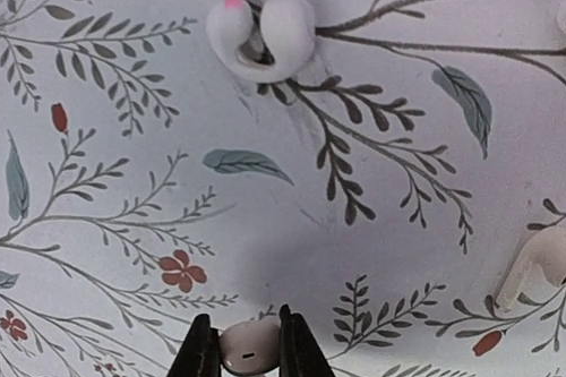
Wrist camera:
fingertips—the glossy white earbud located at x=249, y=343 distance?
roughly 0.6 in
